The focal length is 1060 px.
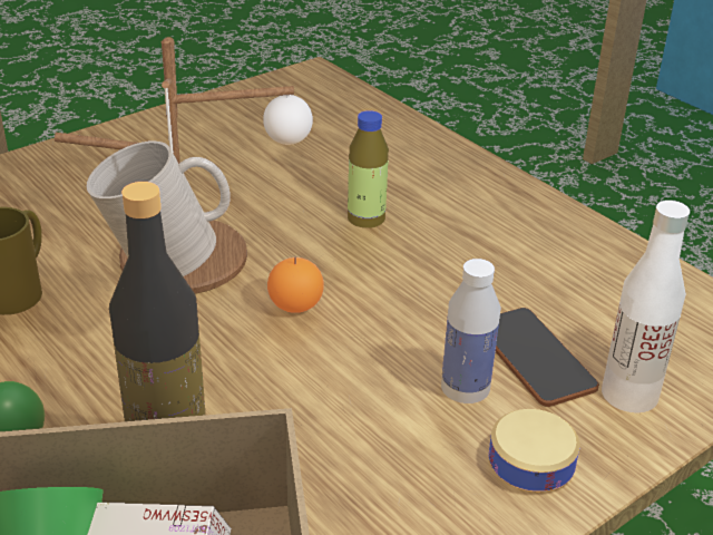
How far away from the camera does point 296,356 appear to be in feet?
3.813

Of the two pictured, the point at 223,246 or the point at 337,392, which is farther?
the point at 223,246

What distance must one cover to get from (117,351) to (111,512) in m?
0.160

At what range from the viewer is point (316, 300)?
3.962 feet

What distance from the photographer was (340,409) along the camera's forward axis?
1095mm

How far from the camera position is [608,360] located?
3.608 ft

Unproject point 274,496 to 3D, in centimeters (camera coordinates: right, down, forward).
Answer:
(-7.5, 21.0, 97.3)

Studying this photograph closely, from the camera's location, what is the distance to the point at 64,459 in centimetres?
90.9

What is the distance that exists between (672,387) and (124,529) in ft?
2.014

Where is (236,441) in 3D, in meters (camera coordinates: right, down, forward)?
(-0.105, 0.152, 0.926)

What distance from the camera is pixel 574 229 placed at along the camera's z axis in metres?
1.384

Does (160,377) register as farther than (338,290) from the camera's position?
No

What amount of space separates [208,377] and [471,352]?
0.283 metres

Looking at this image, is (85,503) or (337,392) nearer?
(85,503)

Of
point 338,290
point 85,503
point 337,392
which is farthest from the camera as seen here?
point 338,290

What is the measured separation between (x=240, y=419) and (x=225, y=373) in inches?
8.97

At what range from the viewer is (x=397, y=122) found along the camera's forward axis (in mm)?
1616

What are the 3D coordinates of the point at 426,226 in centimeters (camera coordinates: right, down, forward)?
(9.1, -5.3, 138.0)

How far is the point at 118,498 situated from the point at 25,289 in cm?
35.4

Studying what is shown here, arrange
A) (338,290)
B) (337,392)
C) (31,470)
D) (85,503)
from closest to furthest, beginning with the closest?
(85,503)
(31,470)
(337,392)
(338,290)

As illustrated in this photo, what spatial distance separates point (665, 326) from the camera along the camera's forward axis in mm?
1036

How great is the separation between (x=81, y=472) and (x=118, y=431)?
0.186 ft

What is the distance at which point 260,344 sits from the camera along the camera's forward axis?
3.859 feet
